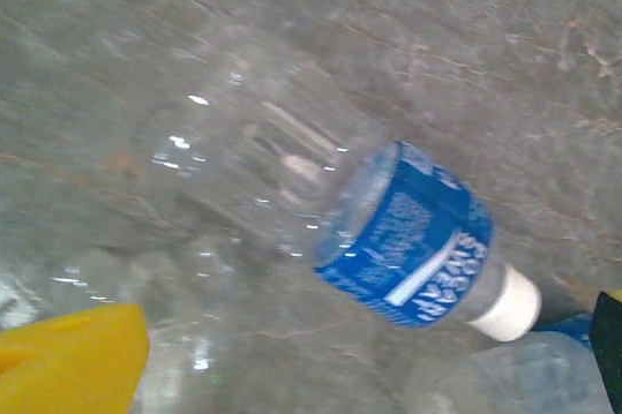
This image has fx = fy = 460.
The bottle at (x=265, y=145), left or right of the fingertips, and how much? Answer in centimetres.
4.7 cm left
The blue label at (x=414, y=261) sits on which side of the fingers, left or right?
right
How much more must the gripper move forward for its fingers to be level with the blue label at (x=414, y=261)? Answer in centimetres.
approximately 5.5 cm
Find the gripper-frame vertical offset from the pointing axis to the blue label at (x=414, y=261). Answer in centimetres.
3.2 cm down
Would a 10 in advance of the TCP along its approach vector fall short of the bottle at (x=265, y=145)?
no
